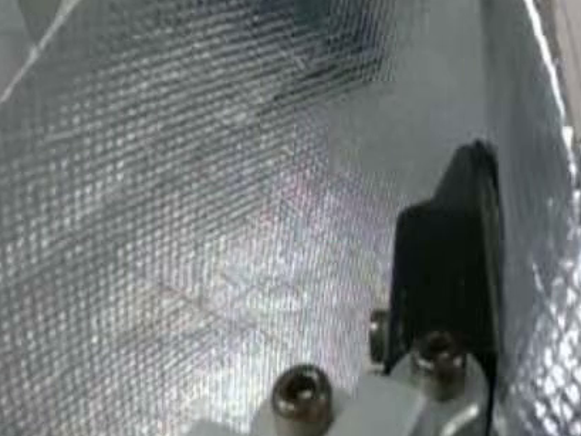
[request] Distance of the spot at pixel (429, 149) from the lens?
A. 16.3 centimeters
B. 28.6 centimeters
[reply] A.
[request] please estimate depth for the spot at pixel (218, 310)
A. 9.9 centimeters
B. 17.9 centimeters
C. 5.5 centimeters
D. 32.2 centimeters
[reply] B.
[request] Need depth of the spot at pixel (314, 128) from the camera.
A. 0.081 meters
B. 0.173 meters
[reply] B.
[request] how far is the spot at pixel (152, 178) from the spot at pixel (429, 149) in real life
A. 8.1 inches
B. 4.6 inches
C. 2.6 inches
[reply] C.
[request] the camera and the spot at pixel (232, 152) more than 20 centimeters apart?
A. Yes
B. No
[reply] B.
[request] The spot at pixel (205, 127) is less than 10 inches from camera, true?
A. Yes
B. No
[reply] A.
